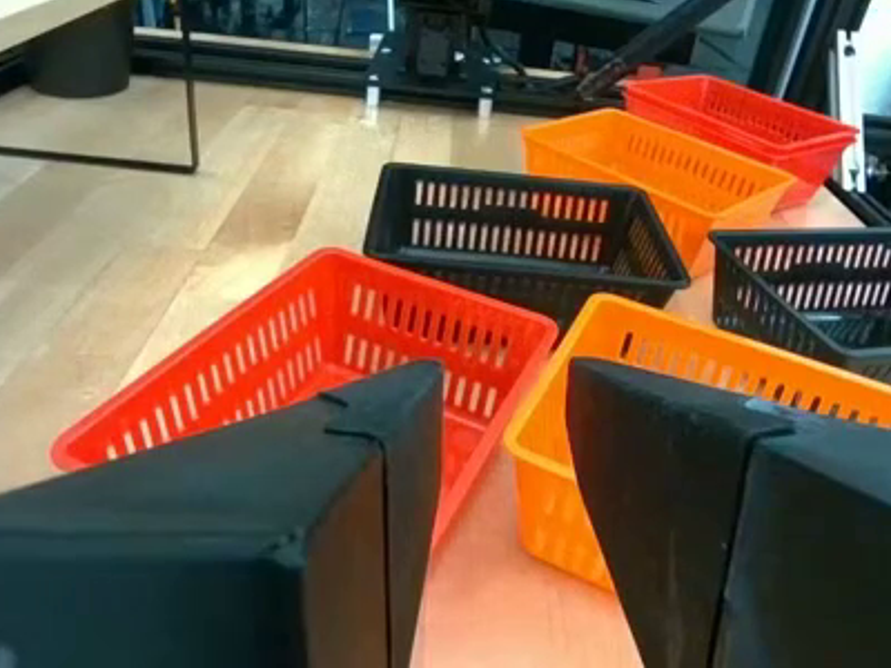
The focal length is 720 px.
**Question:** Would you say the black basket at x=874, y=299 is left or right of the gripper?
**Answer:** Right, no doubt.

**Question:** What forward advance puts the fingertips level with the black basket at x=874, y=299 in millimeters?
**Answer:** Roughly 324 millimetres.

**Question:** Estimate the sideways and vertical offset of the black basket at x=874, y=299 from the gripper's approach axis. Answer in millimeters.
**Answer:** Shift 264 millimetres right and 115 millimetres down.

